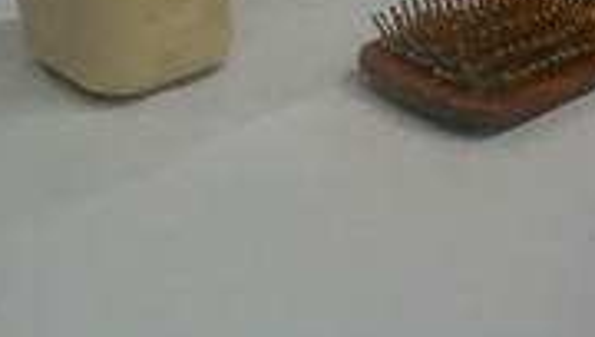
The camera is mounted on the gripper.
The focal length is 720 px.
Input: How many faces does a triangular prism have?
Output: Five faces
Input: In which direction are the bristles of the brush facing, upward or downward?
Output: Upward
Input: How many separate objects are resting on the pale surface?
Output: Two
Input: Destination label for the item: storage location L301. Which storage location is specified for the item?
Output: The specified storage location is L301.
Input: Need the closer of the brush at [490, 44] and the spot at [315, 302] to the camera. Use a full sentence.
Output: When the brush at [490, 44] and the spot at [315, 302] are compared by distance to the camera, the closer is the spot at [315, 302].
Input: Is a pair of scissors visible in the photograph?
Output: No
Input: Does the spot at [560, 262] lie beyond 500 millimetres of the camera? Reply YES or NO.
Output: NO.
